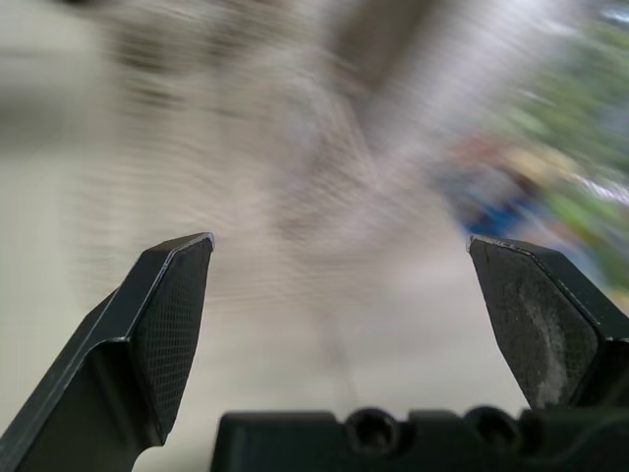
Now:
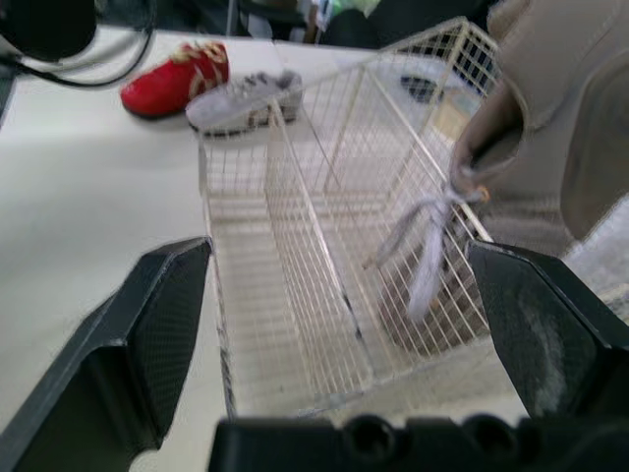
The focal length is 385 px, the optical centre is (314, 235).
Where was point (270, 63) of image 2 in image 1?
out of view
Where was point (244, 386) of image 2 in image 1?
hidden
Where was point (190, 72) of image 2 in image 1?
out of view
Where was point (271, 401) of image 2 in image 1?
hidden
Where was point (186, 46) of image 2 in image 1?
out of view
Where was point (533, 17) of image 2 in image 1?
out of view
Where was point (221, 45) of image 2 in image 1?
out of view
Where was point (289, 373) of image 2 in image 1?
hidden
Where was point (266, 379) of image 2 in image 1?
hidden
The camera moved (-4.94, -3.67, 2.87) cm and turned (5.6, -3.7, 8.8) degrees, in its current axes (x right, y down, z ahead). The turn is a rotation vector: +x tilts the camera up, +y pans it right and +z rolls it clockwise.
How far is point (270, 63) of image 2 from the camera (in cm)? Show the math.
Same point in image 1: out of view, so can't triangulate
Depth ≈ 65.7 cm
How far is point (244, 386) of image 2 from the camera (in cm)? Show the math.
Same point in image 1: hidden, so can't triangulate
Depth ≈ 28.9 cm
